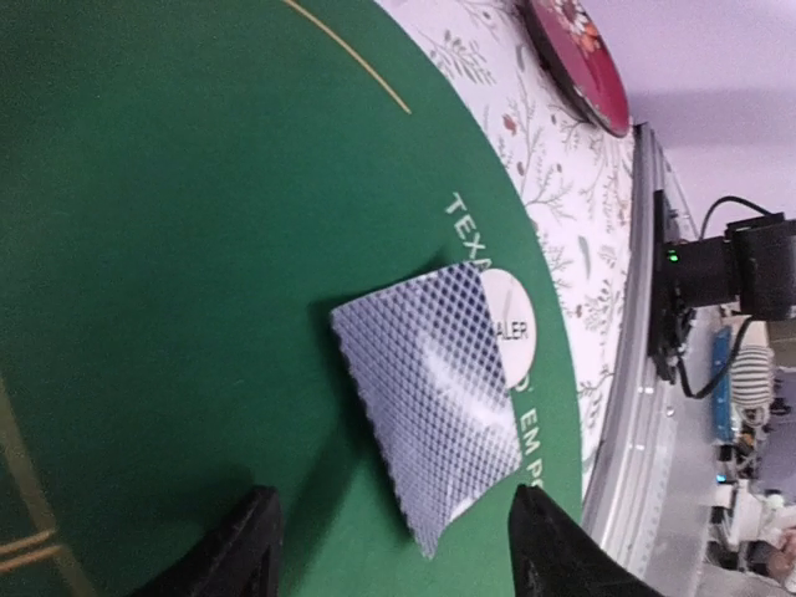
1. Is a leftward sweep from the image centre the one that risks meeting the red dish near (565,36)?
no
2. With sorted(objs, key=lambda o: -o.x), would the floral table cover near (570,171) appear after or before a detection at the image's centre column?
before
